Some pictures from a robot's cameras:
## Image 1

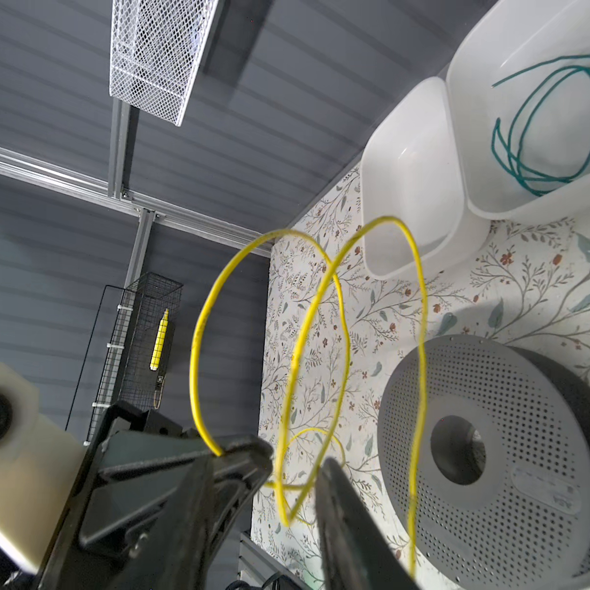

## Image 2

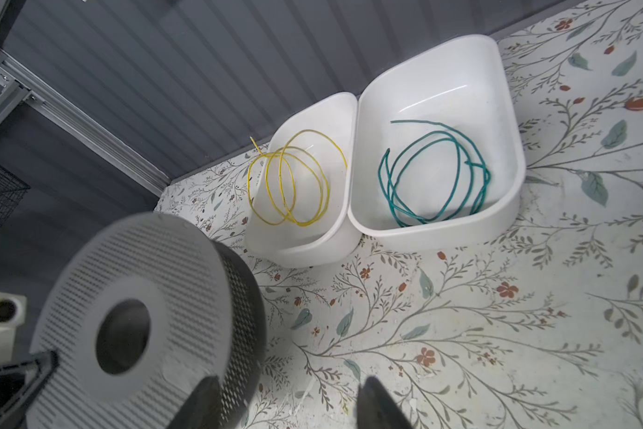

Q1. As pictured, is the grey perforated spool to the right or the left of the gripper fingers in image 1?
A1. Right

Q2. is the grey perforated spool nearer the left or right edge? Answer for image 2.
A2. Left

